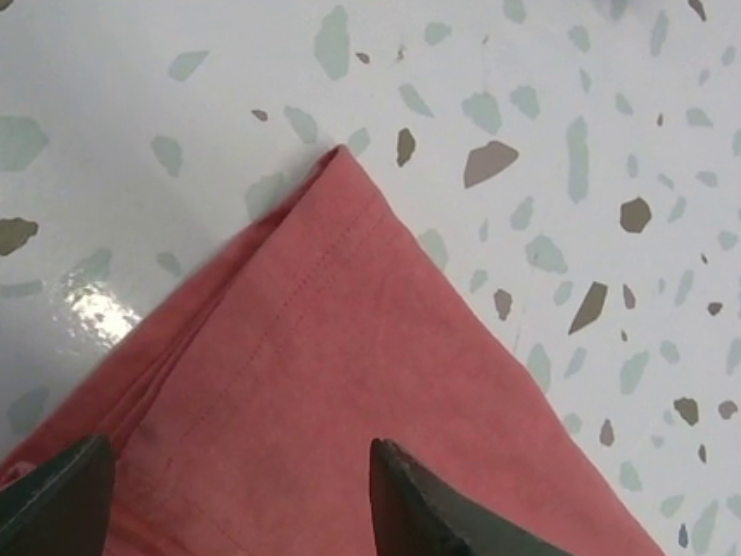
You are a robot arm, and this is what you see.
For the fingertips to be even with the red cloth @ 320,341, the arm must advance 5.5 cm.
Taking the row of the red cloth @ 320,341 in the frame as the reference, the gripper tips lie below it.
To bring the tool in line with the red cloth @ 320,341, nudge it right.
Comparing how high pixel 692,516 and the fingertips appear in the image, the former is lower.
